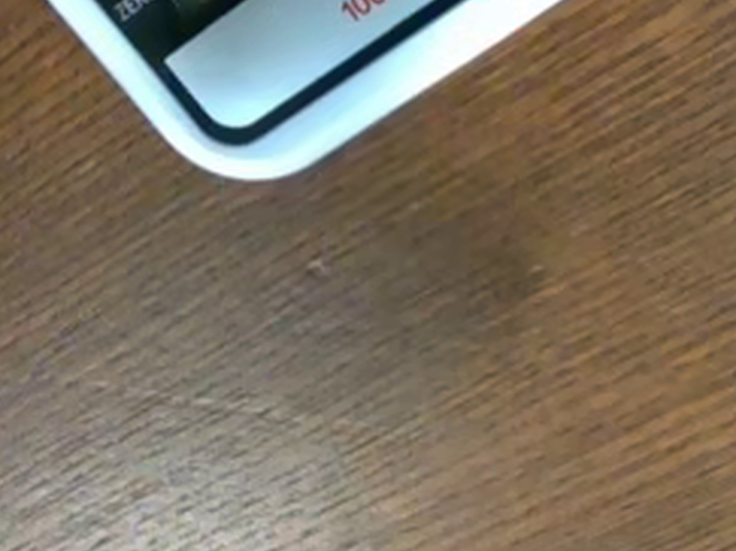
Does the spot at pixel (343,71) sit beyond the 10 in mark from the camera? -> No
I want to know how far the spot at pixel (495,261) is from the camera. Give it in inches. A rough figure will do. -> 5 in or so.
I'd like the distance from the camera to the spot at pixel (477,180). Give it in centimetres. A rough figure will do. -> It's about 13 cm away.
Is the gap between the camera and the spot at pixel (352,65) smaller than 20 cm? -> Yes
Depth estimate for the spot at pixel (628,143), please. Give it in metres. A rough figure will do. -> The camera is 0.13 m from the spot at pixel (628,143).
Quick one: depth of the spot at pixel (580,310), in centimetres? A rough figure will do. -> Depth: 14 cm.
